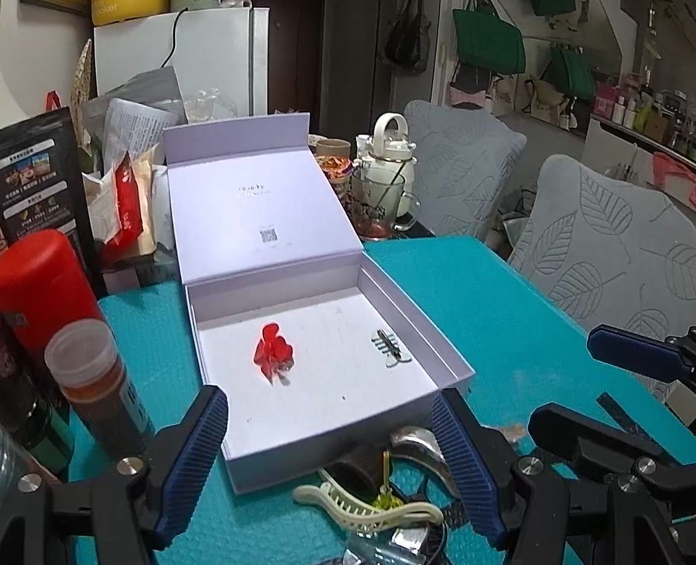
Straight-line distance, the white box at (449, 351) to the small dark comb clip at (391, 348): 2.9 in.
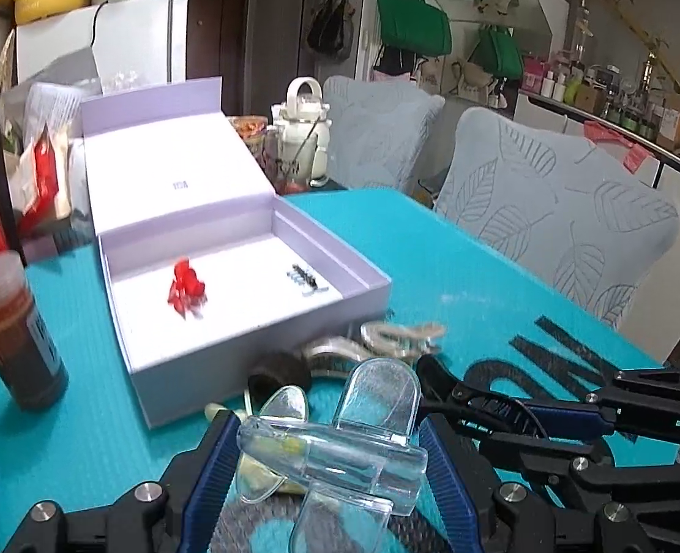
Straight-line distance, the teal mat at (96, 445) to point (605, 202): 28.2 in.
